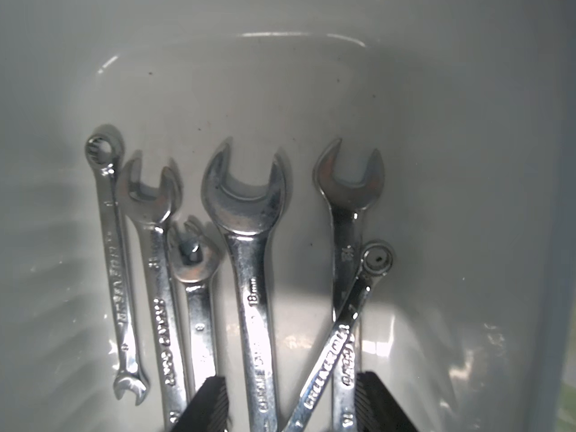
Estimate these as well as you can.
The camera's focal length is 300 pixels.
Teleop check: in the wrist view, should I jog up or down to line up with the steel wrench at 349,197, and how far? Measure in mm. -> Up 37 mm
How far ahead, along the approach direction, is the small wrench at 376,261 from the gripper fingers? Measure in mm. -> 43 mm
how far up or down should you move the gripper, in its own frame, to line up on the small wrench at 376,261? Measure in mm. -> Up 13 mm
How far must I push the gripper forward so the fingertips line up with the steel wrench at 349,197? Measure in mm. -> 50 mm
